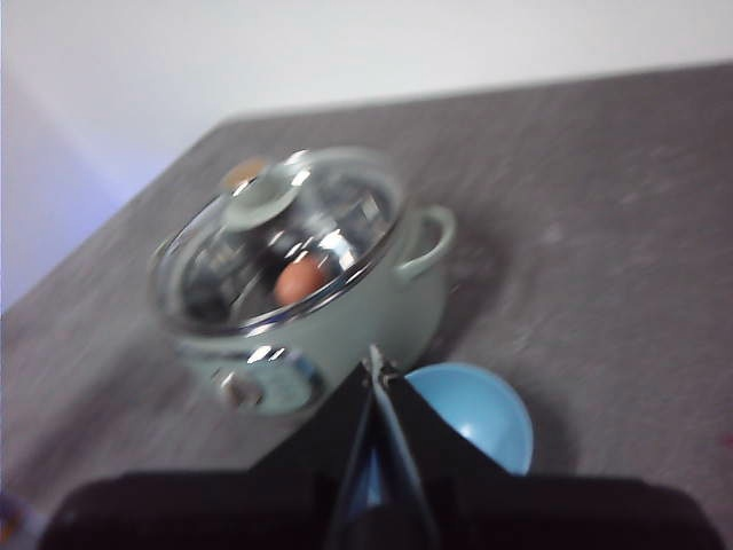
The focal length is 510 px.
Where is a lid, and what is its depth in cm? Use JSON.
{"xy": [281, 235], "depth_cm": 53.2}
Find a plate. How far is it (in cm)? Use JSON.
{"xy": [475, 414], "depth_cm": 38.6}
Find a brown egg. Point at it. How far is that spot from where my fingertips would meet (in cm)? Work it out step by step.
Where the fingertips would meet: pixel (375, 373), depth ≈ 13.4 cm
Brown egg: pixel (304, 279), depth ≈ 47.4 cm
Ahead = object depth - fingertip depth = 47.4 - 13.4 = 34.0 cm
Right of the fingertips ≈ -6.6 cm
Down from the fingertips ≈ -2.1 cm
Straight-line distance = √(ahead² + right² + down²) = √(34.0² + (-6.6)² + (-2.1)²) = 34.7 cm
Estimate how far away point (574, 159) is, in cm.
59.5
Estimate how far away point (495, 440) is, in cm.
37.4
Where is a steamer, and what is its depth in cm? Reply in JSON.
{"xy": [345, 311], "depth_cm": 36.9}
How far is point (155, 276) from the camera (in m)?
0.462
